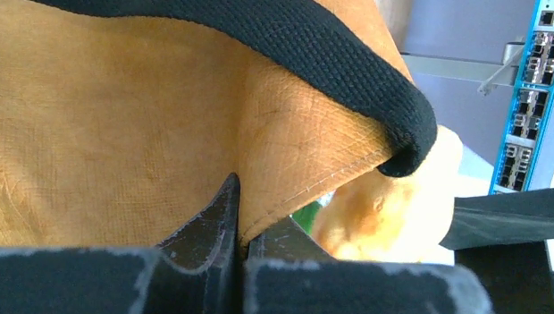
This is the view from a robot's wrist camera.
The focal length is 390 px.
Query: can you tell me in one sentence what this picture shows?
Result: a close-up of a tan fabric item, probably a bag, with a black band along it, dark gripper parts at the bottom, and a blue strip with rows of dark components at the upper right.
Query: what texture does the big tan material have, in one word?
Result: woven
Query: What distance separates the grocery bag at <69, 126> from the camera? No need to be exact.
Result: That's 7 in.
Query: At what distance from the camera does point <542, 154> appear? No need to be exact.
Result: Somewhere near 19 in.
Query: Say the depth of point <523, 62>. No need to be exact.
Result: I'd estimate 18 in.
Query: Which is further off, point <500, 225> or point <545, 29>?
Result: The farther one is point <545, 29>.
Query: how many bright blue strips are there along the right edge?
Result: just one
